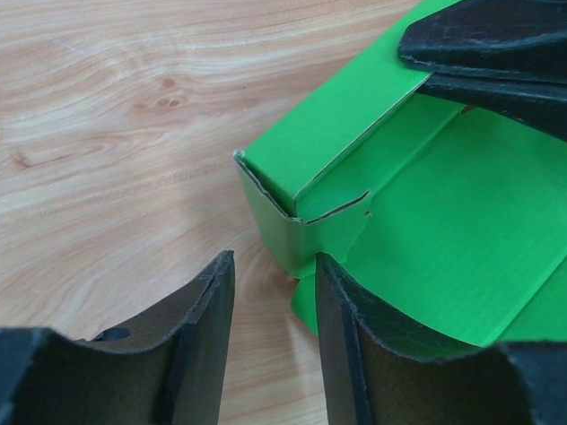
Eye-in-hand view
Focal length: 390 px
Input: From this vantage point, how far off is the spot at pixel (335, 98), in inches? Roughly is fine. Number only.
Output: 5
Input: Not the pixel distance, the real one: how far is the spot at pixel (6, 305) from the spot at pixel (319, 81), in inches? Roughly is fine. Number only.
Output: 7
Input: Let me know the depth of the spot at pixel (319, 81). Report lengths in inches. Roughly is fine. Number only.
Output: 8
Input: the depth at the spot at pixel (153, 47), in inches? Roughly is fine. Number only.
Output: 8
Input: distance the spot at pixel (409, 248) and the spot at pixel (335, 98)
Report lengths in inches. Roughly is fine. Number only.
Output: 4
Input: Estimate the camera's range to the spot at pixel (409, 248). Report lengths in inches. Roughly is fine. Number only.
Output: 7
Input: Depth-wise, the spot at pixel (138, 162) or the spot at pixel (143, 316): which comes first?
Output: spot at pixel (143, 316)
Input: Camera-to-spot at pixel (6, 305) range, in inches? Roughly is fine. Number only.
Output: 6
